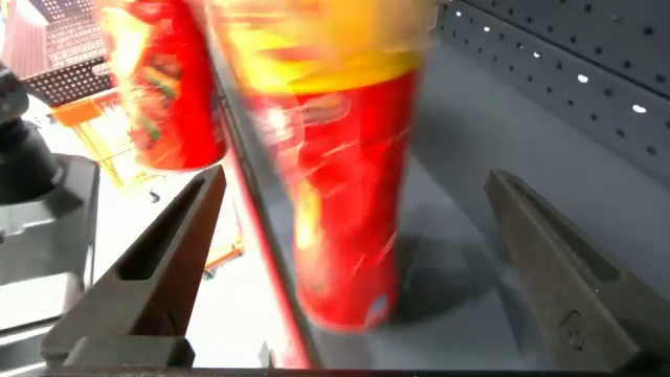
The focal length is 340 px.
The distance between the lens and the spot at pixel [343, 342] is 21.6cm.
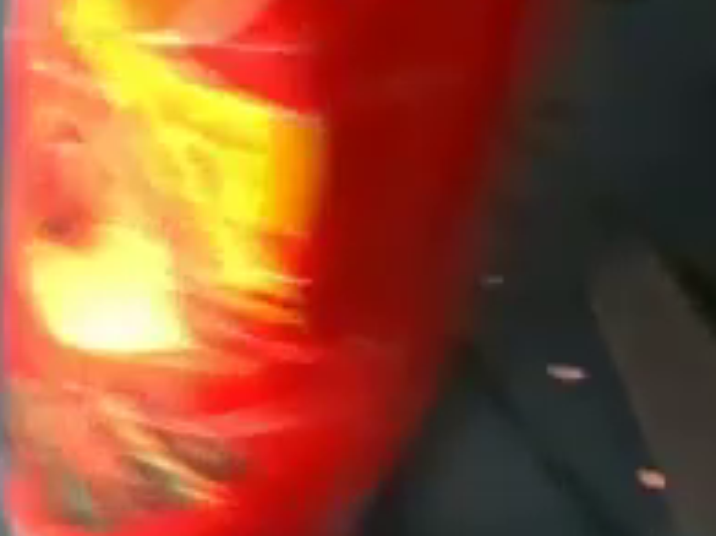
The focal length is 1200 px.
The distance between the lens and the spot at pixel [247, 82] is 11.2cm.
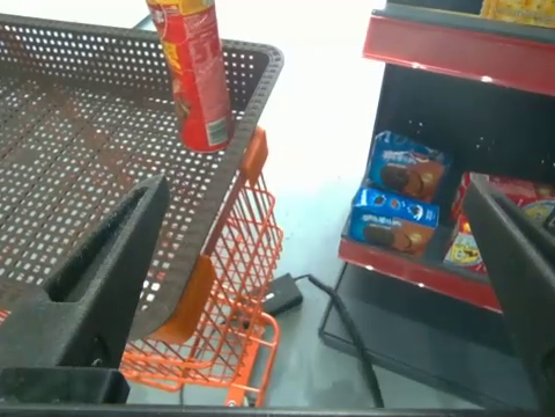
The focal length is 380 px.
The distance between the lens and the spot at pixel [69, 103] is 51.5cm.
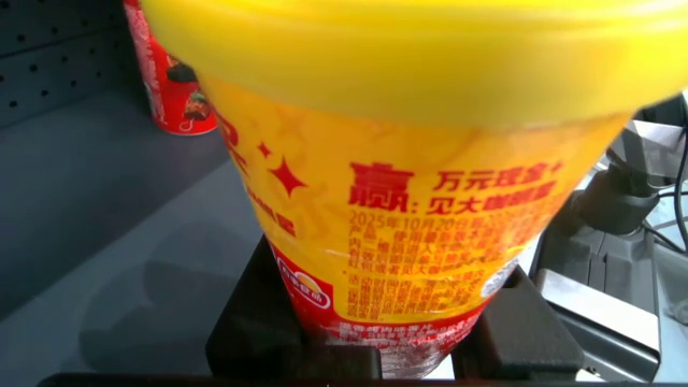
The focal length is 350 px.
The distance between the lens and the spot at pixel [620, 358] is 37.3cm.
